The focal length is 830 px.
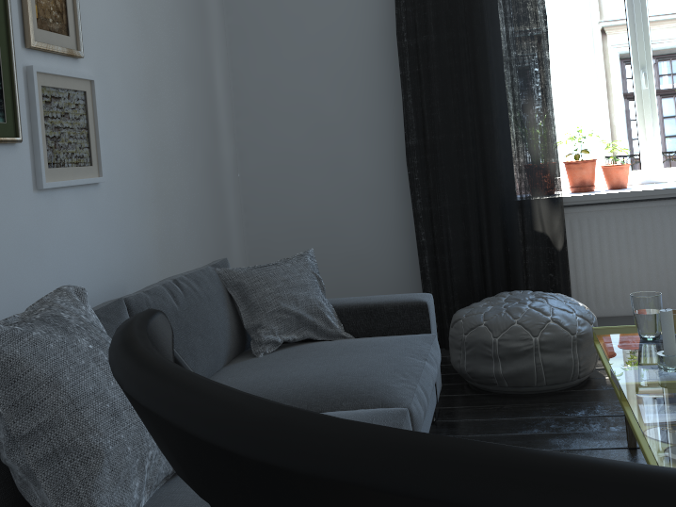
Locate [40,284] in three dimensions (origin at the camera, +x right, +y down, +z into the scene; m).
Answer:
(-0.96, 0.10, 2.72)

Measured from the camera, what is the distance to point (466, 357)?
12.2ft

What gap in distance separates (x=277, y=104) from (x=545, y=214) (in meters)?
1.60

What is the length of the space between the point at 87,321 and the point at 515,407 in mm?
2091

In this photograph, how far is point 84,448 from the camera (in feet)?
5.39

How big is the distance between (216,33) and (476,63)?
144cm

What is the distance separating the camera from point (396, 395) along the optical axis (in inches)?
98.5

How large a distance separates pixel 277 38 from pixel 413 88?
860 mm

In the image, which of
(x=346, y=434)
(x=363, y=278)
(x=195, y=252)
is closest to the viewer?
(x=346, y=434)

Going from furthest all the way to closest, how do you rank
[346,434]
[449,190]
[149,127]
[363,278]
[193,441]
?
1. [363,278]
2. [449,190]
3. [149,127]
4. [193,441]
5. [346,434]

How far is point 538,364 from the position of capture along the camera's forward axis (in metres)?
3.55

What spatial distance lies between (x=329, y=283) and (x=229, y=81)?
1.28 m

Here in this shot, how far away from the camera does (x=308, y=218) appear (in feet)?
15.4

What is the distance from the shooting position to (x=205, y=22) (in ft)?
14.2

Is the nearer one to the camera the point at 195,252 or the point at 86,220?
the point at 86,220

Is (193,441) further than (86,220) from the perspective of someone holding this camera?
No

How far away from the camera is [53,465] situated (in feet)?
5.33

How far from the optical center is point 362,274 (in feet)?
15.4

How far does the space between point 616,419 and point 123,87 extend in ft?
7.65

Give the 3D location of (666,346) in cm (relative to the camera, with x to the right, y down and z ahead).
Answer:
(92, 26, 237)

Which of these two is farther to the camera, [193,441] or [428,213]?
[428,213]

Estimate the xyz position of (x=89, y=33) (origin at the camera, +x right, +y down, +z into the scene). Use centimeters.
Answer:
(-95, -84, 309)

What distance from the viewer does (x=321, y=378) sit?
268 cm
